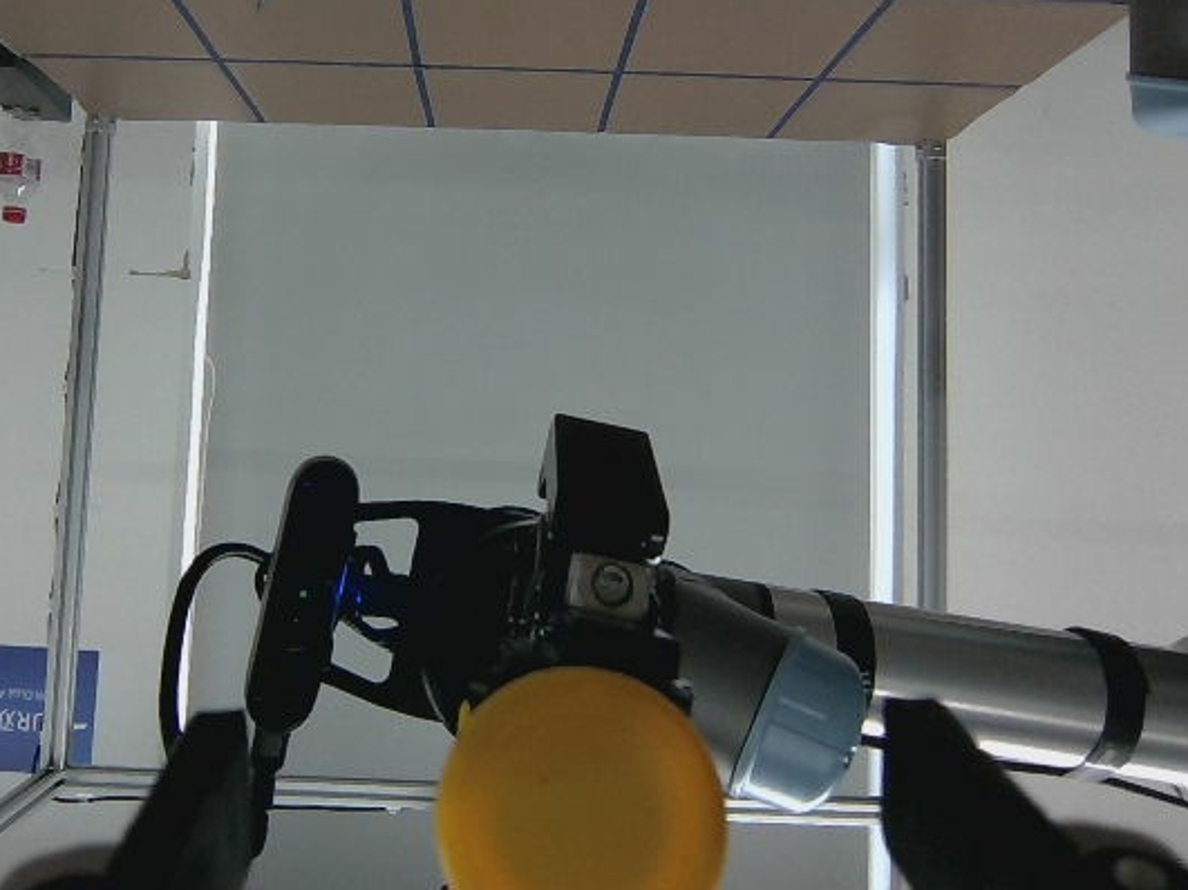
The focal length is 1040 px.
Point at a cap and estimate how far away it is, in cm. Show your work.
Position in the image: (580, 792)
Opposite edges: (444, 779), (719, 779)
Span in pixels = 719 − 444 = 275 px
True span ≈ 5.6 cm
Depth = focal length × true span / span in pixels = 1040 × 5.6 / 275 = 21.2 cm
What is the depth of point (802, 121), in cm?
139.9
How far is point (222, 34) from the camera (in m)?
1.16
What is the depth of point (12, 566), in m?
2.53
